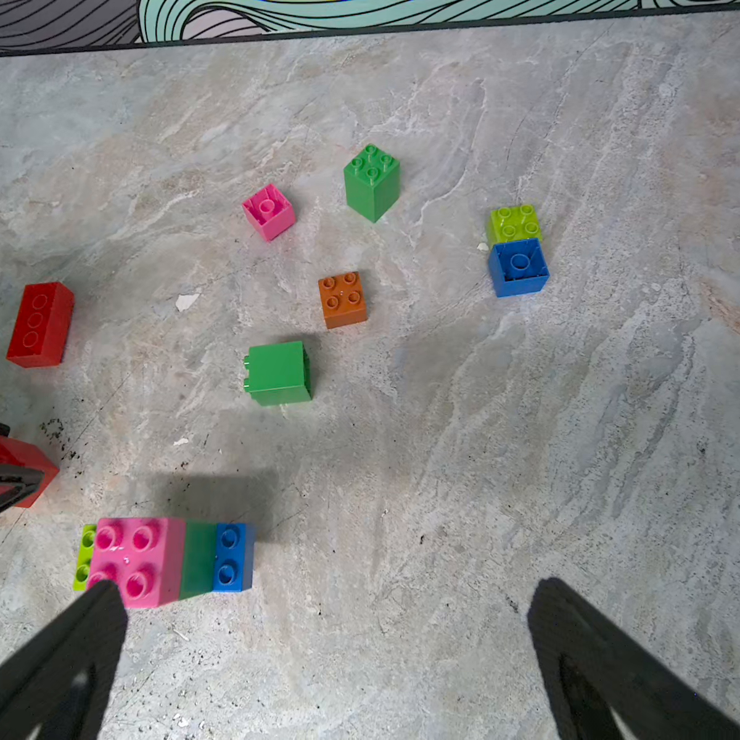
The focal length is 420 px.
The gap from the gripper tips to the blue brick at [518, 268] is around 297 mm.
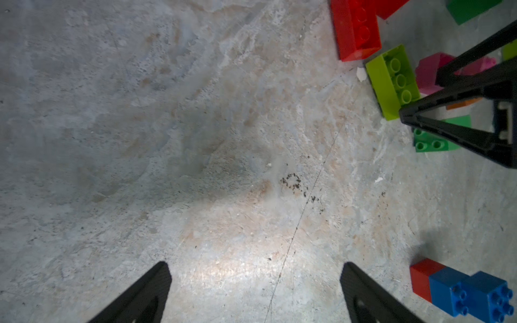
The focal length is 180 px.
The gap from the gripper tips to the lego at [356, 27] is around 218 mm.
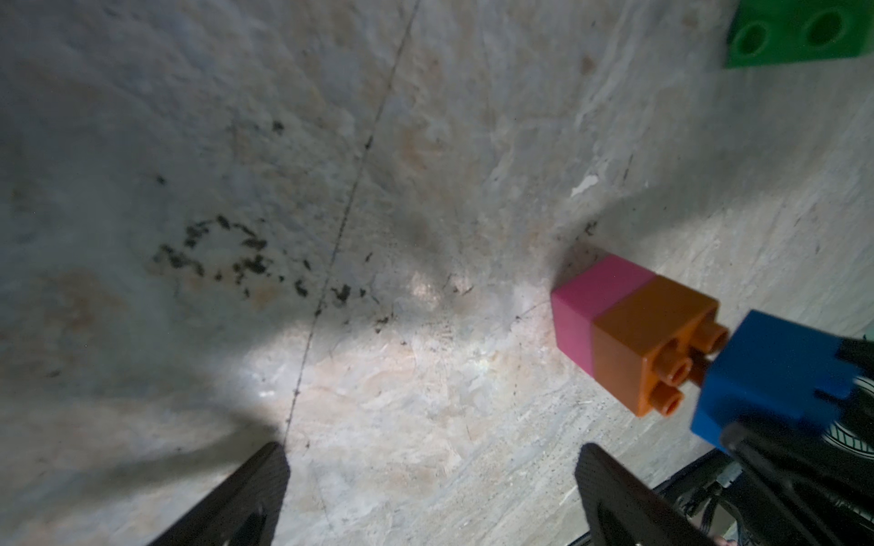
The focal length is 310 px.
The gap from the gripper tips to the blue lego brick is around 106 mm.
